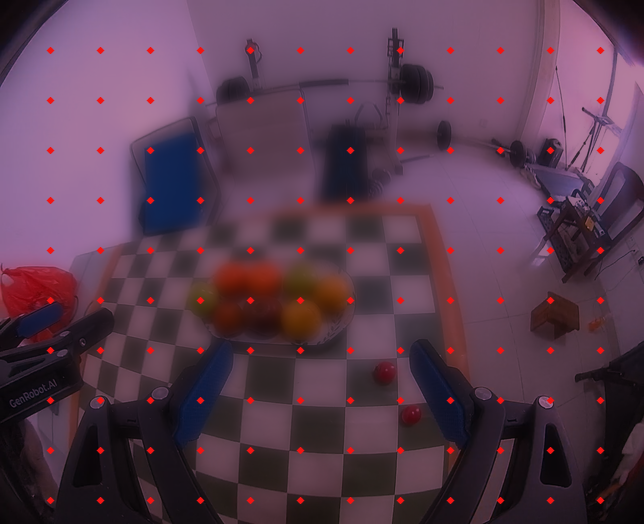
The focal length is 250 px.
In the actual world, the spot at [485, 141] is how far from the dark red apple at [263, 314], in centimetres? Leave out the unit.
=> 274.4
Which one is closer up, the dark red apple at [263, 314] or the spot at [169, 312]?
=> dark red apple at [263, 314]
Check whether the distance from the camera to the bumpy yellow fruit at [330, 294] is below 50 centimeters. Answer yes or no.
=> yes
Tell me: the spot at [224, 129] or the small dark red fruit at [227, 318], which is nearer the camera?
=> small dark red fruit at [227, 318]
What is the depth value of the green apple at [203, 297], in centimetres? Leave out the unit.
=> 37.4
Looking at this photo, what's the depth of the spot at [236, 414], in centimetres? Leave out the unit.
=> 33.7
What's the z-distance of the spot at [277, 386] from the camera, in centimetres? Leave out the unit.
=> 35.9
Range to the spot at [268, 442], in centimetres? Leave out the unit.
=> 31.1
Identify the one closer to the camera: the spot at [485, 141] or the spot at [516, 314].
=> spot at [516, 314]
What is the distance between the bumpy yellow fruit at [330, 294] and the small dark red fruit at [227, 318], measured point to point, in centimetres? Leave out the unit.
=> 16.5
